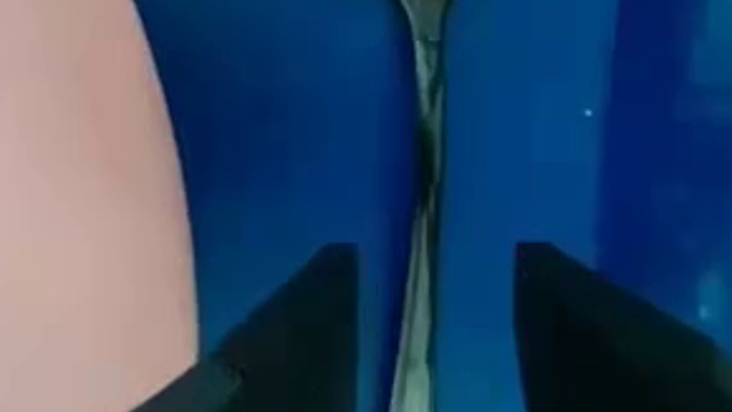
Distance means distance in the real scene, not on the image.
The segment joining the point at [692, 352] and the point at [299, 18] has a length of 7 cm.
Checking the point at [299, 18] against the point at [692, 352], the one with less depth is the point at [692, 352].
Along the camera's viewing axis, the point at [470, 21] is 12 cm out.
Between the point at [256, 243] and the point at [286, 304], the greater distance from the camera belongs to the point at [256, 243].
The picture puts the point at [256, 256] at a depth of 12 cm.
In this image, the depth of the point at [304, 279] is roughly 9 cm.
